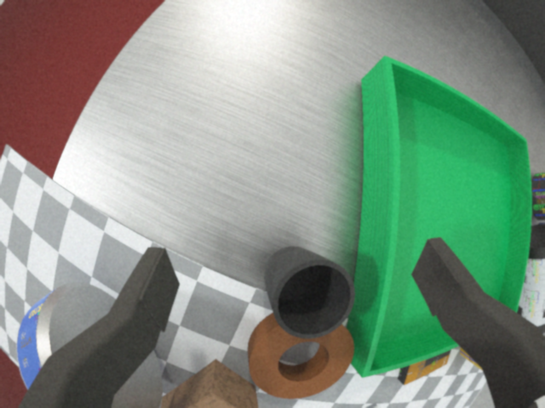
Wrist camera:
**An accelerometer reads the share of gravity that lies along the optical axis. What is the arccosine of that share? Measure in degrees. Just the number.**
8

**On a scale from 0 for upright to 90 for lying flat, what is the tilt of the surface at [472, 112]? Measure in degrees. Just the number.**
0

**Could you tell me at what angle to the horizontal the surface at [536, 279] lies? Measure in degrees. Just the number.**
74

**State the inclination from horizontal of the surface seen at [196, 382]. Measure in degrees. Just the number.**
90

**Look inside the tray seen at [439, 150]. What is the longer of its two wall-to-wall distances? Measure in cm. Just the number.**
21.5

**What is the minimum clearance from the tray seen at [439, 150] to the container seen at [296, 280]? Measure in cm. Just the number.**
2.5

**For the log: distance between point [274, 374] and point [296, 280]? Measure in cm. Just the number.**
6.1

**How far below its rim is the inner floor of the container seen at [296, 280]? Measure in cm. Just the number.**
4.0

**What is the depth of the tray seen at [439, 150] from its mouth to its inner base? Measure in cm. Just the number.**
3.0

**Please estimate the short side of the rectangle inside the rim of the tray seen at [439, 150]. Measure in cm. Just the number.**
19.1

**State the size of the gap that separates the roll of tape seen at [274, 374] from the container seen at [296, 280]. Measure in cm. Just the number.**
0.3

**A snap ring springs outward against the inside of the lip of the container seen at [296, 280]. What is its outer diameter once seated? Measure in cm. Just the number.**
3.2

